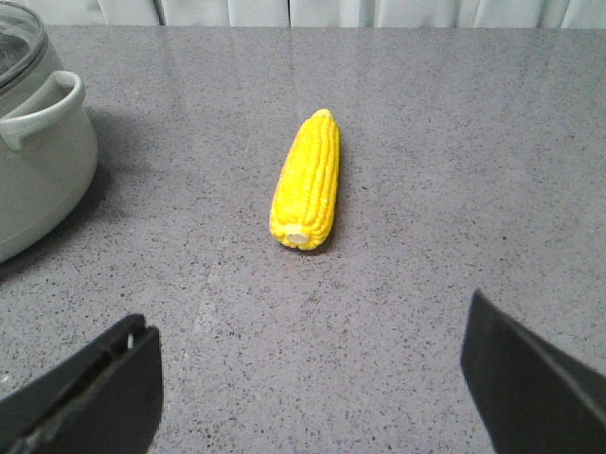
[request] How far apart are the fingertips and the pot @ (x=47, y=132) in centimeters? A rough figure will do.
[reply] 32 cm
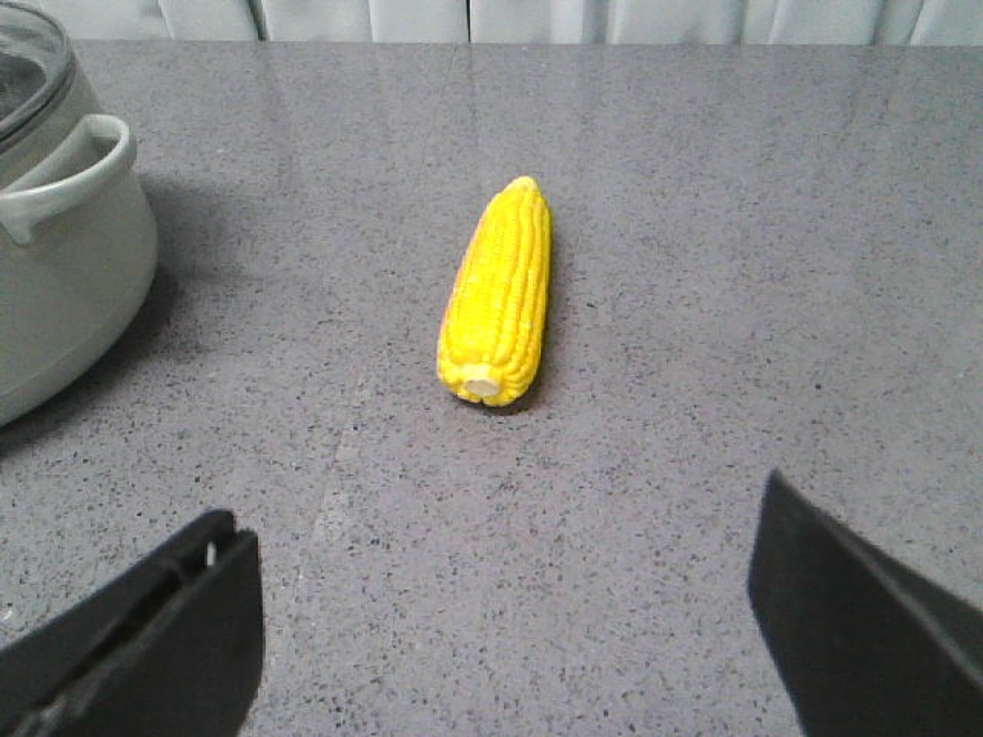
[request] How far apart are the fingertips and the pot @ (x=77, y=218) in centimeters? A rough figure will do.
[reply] 32 cm
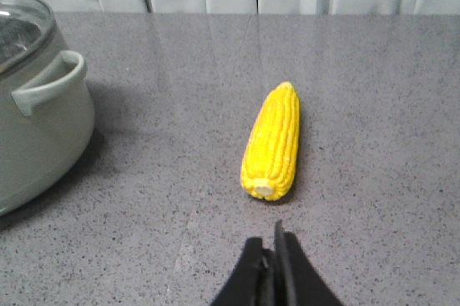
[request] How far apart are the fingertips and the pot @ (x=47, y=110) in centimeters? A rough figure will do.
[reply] 32 cm
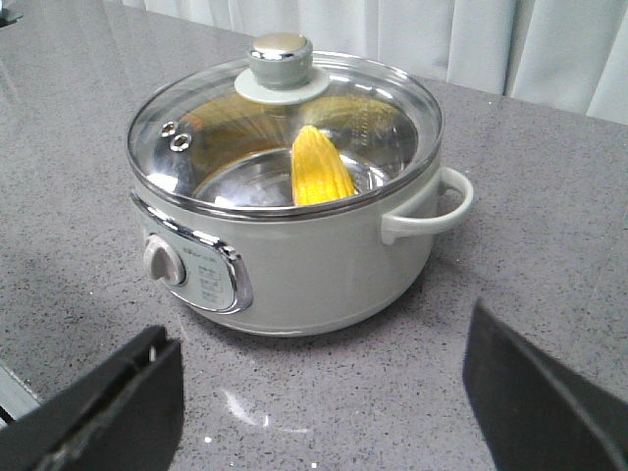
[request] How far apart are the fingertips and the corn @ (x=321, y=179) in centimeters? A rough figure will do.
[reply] 28 cm
